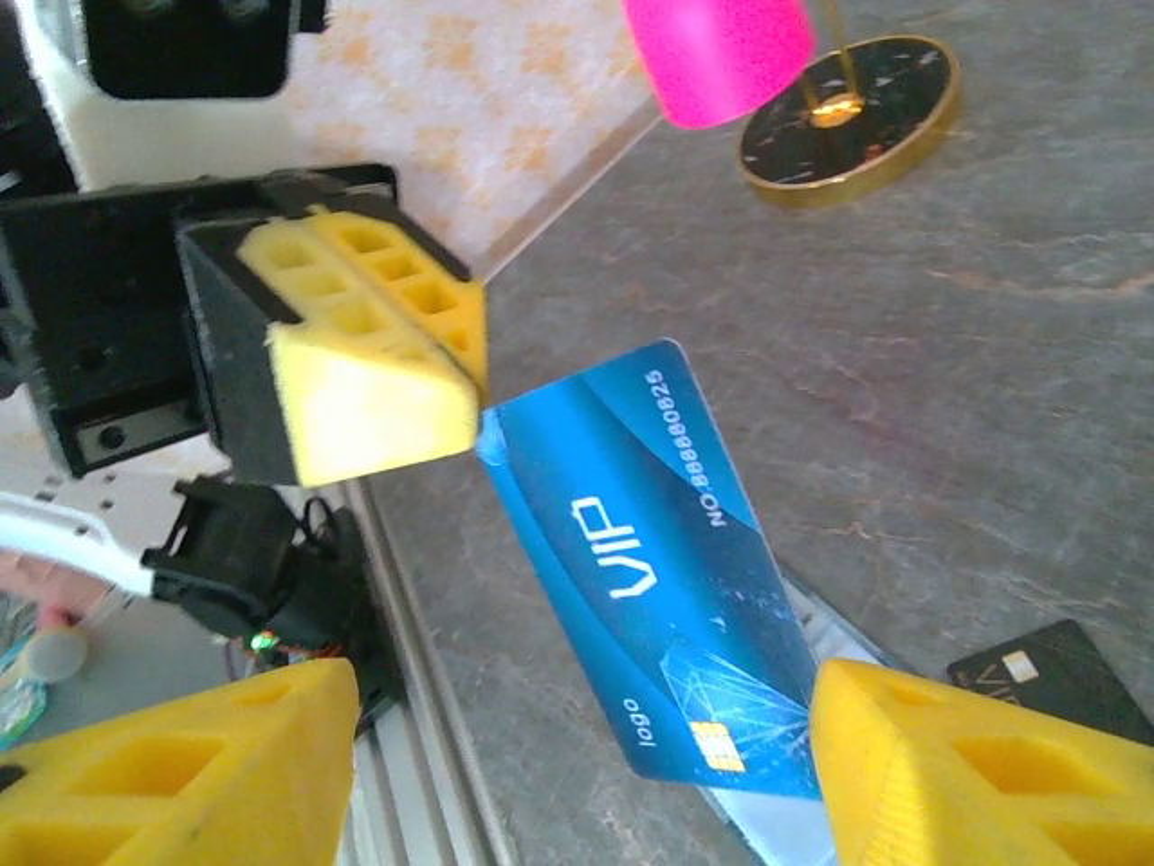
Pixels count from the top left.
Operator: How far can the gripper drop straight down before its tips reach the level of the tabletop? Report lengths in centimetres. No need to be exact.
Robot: 26
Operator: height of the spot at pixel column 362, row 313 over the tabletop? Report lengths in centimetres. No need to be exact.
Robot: 28
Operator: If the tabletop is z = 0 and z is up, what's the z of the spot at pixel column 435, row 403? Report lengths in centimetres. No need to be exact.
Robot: 27
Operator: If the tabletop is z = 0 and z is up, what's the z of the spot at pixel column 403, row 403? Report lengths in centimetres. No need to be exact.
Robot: 27
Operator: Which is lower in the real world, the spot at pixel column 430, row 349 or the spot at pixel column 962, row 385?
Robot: spot at pixel column 962, row 385
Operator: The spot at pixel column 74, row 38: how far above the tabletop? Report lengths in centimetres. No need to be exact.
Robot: 34
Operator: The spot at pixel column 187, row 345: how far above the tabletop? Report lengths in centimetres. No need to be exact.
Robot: 28
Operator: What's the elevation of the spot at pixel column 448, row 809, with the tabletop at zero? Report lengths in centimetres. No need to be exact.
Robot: 0
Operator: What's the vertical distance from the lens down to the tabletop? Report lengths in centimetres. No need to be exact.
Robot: 34
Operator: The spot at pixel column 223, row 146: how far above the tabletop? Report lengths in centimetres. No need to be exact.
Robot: 30
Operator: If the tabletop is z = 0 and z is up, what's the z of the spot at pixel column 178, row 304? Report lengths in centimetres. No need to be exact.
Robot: 29
